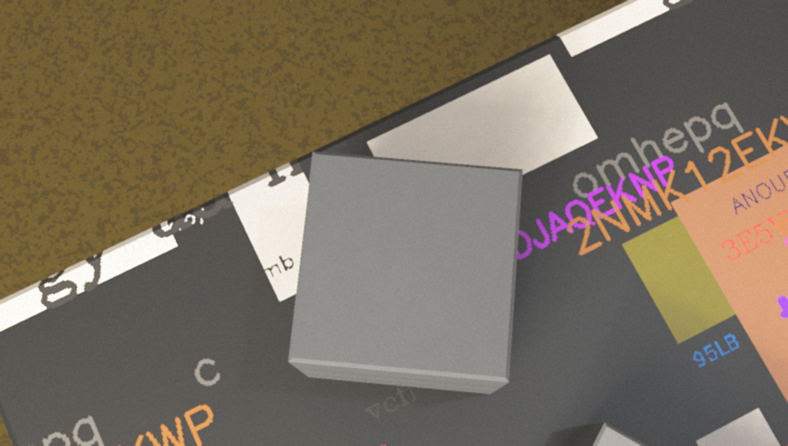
**Question:** Is the camera more than 0.52 m away from the cube at [407, 273]? Return a boolean.
**Answer:** false

**Question:** Where along the depth axis is point [429, 290], counting from the camera (meters)?
**Answer:** 0.219 m

**Question:** Does point [341, 323] fall at a range of less than 0.1 m from the camera? Return a boolean.
**Answer:** false

**Question:** Camera-to-point [468, 255] range (meters)?
**Answer:** 0.221 m

